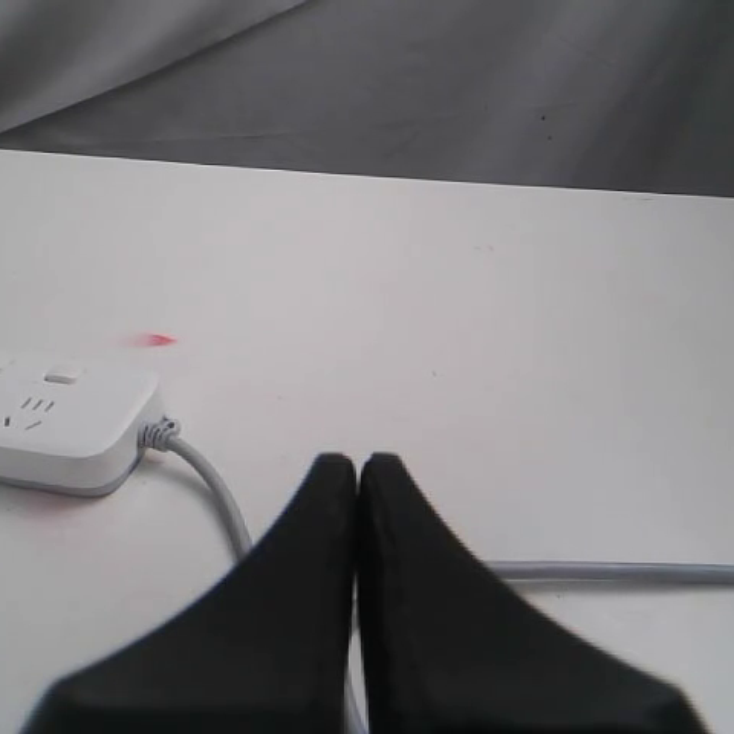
Input: What's the sideways correction so the jaws line up with the power strip at 40,421?
Output: Close to 14.2 cm left.
Input: Tell me whether the jaws would still fall short of the power strip at 40,421 once pushed 49 cm along their axis. True or false?
Output: False
